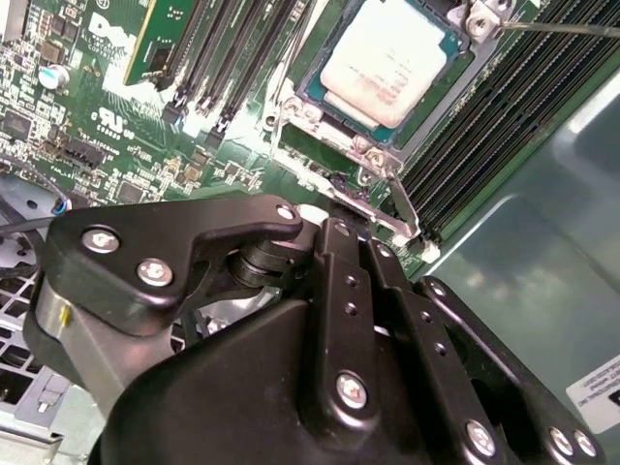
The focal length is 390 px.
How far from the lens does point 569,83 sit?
0.171 m

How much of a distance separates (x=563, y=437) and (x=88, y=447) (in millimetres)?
204

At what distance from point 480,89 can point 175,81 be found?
0.445 ft

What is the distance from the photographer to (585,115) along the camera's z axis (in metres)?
0.177

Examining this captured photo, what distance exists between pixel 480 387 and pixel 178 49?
163 mm

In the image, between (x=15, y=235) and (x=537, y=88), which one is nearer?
(x=537, y=88)

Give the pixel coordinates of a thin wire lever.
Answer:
[557, 27]

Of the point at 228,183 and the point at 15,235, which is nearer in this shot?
the point at 228,183

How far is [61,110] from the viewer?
17.8 centimetres

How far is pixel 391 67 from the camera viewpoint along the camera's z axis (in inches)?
6.35

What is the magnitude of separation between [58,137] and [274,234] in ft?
0.475

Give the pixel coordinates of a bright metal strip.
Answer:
(391, 223)

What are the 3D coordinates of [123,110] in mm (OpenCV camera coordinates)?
(-86, -56, 178)

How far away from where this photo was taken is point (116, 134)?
18.4 centimetres

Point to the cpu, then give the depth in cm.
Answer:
[387,60], 16.0 cm

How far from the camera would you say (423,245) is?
0.660ft

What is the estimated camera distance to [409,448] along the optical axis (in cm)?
6.7

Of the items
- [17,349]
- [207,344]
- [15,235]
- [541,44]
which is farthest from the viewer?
[15,235]

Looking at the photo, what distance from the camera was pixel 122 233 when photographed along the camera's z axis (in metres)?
0.076

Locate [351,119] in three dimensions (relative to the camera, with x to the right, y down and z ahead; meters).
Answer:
(0.019, -0.051, 0.175)
